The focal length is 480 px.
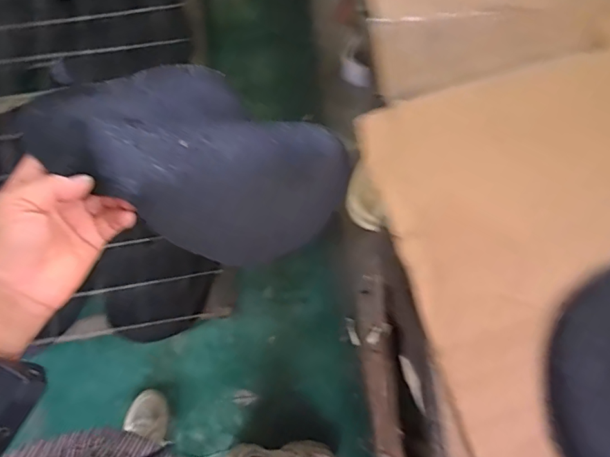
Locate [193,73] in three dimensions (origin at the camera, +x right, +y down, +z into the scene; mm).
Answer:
(-137, -190, 584)

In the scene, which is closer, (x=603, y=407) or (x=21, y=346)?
(x=21, y=346)

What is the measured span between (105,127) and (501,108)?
0.459 metres

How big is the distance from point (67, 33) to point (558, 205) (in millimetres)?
1200

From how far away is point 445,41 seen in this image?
618mm

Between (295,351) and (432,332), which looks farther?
(295,351)

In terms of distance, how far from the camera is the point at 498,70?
59.9 cm

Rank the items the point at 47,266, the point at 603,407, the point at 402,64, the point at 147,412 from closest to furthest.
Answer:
the point at 47,266
the point at 603,407
the point at 402,64
the point at 147,412

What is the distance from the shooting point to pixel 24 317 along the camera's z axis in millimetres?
324

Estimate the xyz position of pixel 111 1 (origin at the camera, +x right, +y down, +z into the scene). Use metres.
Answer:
(-0.518, -0.607, 1.267)

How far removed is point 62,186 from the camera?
0.335 meters

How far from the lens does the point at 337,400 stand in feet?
3.908

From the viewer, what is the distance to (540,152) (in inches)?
23.16

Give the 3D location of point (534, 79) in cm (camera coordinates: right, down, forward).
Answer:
(28.7, -18.6, 59.9)

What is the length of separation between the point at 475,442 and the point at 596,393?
0.140 meters

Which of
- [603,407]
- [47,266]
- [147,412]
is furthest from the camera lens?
[147,412]

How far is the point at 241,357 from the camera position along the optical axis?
4.066 ft

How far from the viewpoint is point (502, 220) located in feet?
1.880

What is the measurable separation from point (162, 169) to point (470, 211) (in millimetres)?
369

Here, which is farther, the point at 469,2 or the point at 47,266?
the point at 469,2

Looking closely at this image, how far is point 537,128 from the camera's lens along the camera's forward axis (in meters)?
0.593

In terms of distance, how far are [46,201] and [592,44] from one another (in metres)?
0.640

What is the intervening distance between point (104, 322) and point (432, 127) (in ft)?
2.861
